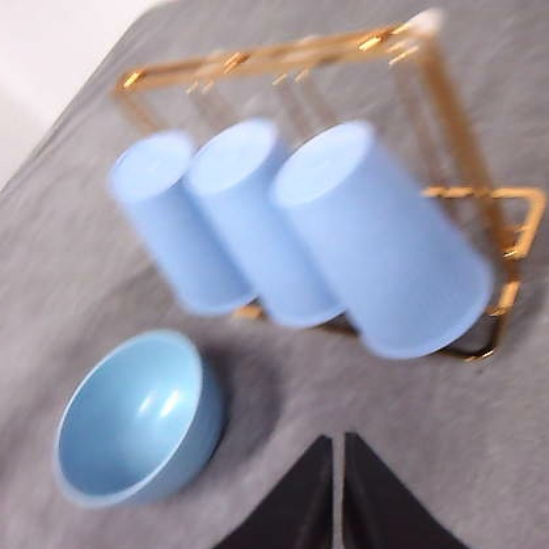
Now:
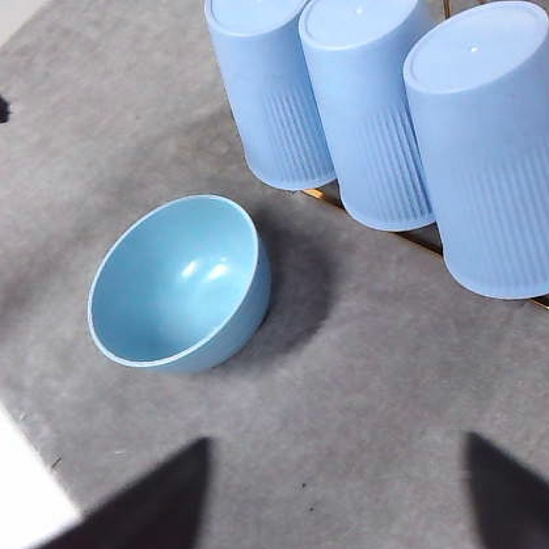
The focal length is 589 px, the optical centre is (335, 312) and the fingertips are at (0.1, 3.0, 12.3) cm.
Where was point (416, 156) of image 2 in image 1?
[312, 257]
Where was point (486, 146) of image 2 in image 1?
[356, 234]
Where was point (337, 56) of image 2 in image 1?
[222, 195]
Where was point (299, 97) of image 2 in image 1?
[207, 234]
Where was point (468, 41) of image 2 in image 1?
[317, 160]
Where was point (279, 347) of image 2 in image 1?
[241, 455]
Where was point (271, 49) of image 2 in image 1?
[172, 202]
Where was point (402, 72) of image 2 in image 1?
[278, 195]
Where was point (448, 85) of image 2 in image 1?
[309, 195]
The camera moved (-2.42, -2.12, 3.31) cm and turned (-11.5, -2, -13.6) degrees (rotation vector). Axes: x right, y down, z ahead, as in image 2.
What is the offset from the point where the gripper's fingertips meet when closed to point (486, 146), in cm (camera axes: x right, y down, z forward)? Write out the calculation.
Match in image 1: (356, 234)
Lens distortion: small
With the camera's turn undone = (356, 234) rotated by (11.5, 2, 13.6) degrees = (411, 120)
Disparity in x = 411 − 486 = -75 px
Pixels from centre = 411 − 335 = 76 px
Depth = (focal length × move right − pixels from centre × move ahead) ÷ disparity = (589 × (-2.42) − 76 × 3.31) ÷ (-75) = (-1425.38 − 251.56) ÷ (-75) = -1676.94 ÷ (-75) = 22.4 cm
Right of the camera = (x − centre x) × depth ÷ focal length = (486 − 335) × 22.4 ÷ 589 = 5.7 cm
Down from the camera = (y − centre y) × depth ÷ focal length = (146 − 312) × 22.4 ÷ 589 = -6.3 cm
Offset = (right, down, depth) − fingertips = (5.7, -6.3, 22.4) − (0.1, 3.0, 12.3) = (5.6, -9.3, 10.1) cm
Between the fingers? no
